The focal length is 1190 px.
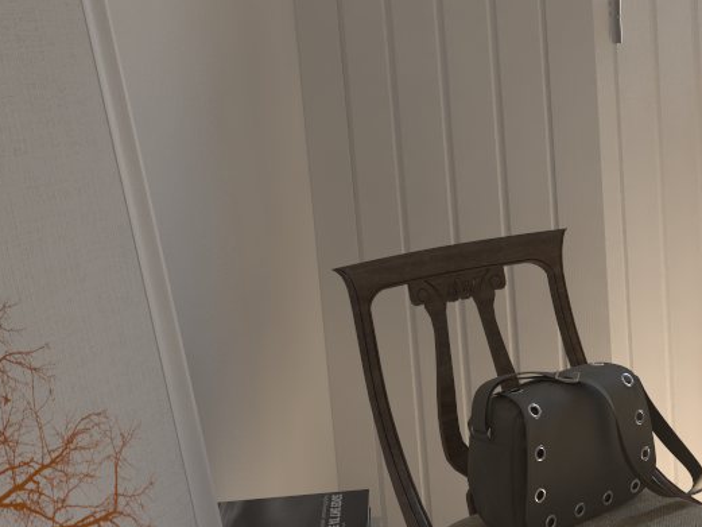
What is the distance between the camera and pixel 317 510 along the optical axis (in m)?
1.86

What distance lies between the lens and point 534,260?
2158 millimetres

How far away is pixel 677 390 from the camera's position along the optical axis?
8.02ft

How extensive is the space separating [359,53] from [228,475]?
0.88 metres

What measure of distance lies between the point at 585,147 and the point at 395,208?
1.35 ft

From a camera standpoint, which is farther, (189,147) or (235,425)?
(235,425)

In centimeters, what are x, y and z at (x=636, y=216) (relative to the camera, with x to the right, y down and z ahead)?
(57, -9, 234)

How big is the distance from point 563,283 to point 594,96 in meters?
0.38

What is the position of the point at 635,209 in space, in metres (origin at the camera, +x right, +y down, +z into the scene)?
(0.57, -0.11, 2.34)

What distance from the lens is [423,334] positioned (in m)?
2.48

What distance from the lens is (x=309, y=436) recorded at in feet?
8.06

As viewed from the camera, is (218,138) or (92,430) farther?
(218,138)

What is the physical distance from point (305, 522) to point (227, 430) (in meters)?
0.33

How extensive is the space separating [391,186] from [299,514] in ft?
2.67

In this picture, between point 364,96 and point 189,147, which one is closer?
point 189,147

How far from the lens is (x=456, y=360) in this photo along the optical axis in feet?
8.08

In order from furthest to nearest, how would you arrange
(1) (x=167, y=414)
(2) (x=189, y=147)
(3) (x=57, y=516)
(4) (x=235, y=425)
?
(4) (x=235, y=425)
(2) (x=189, y=147)
(1) (x=167, y=414)
(3) (x=57, y=516)

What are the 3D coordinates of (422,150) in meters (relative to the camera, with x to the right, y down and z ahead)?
(0.15, -0.23, 2.40)

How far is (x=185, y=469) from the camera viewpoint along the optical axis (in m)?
1.67

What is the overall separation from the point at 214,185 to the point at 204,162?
0.17 ft

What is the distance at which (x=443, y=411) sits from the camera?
6.76ft

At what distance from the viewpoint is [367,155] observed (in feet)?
8.01

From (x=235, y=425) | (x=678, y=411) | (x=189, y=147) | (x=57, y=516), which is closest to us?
(x=57, y=516)
